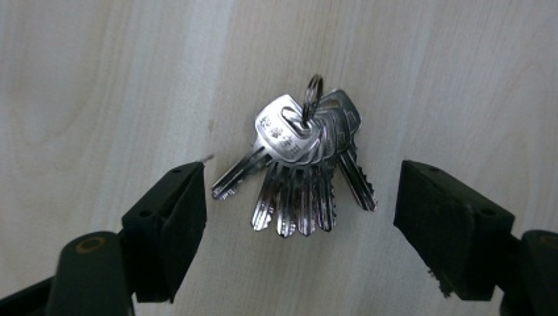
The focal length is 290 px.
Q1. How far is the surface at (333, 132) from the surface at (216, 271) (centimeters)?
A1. It comes to 7.9cm.

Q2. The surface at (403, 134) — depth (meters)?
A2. Estimated at 0.122m.

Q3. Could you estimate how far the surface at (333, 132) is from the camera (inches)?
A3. 4.6in.

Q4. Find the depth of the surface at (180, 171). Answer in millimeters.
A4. That's 88mm.

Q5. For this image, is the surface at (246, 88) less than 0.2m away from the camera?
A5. yes

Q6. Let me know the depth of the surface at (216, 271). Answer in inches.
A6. Roughly 4.9in.

